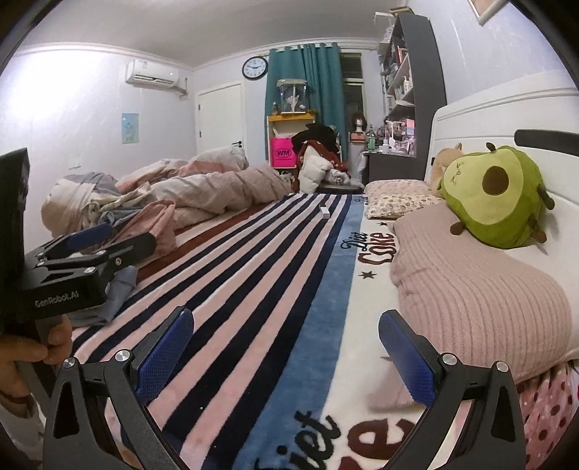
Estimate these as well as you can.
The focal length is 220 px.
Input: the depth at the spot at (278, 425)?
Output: Approx. 19 cm.
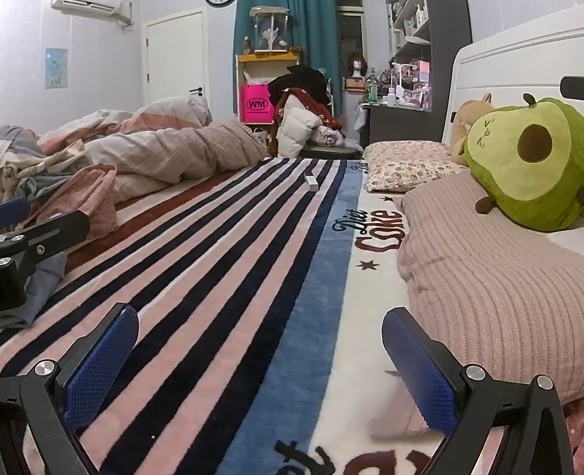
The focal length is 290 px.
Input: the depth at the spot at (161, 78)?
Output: Approx. 298 cm.
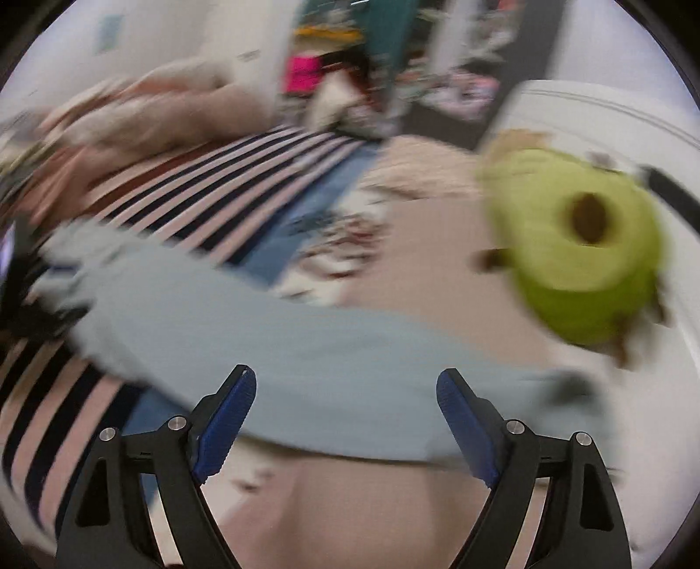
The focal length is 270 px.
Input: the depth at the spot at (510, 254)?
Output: Approx. 35 cm.
